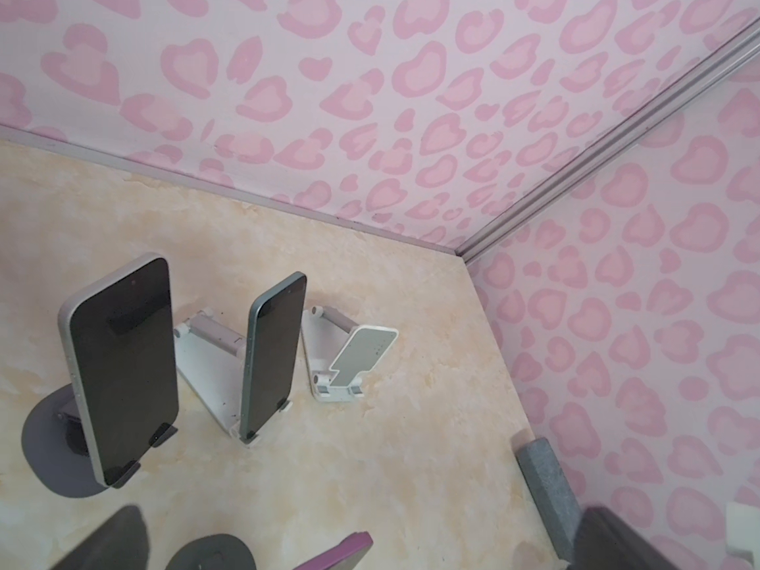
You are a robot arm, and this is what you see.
Scanning the gripper left-to-right across the camera view, does it line up with the phone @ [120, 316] before or after crossing where it is now?
Answer: before
Would the centre of the photo get closer to the grey round stand @ [54, 445] if the grey round stand @ [54, 445] were nudged slightly rightward?
Answer: yes
Would the NumPy slice img[:, :img.shape[1] // 2] include the phone?
Answer: yes
Starting at the middle of the photo, does the path to the grey round stand @ [54, 445] head towards or away from the right border?
Answer: away from
